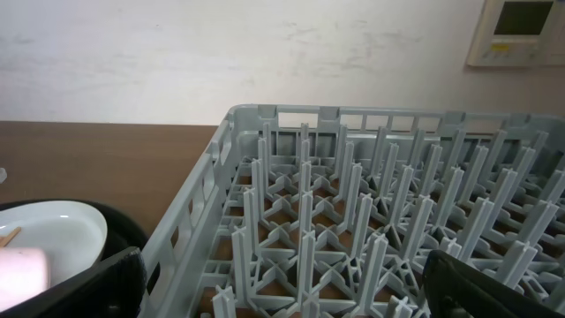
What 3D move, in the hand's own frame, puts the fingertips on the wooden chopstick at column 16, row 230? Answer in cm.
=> 31.3 cm left, 14.6 cm down and 19.6 cm forward
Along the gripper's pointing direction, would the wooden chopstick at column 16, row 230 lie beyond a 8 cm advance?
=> yep
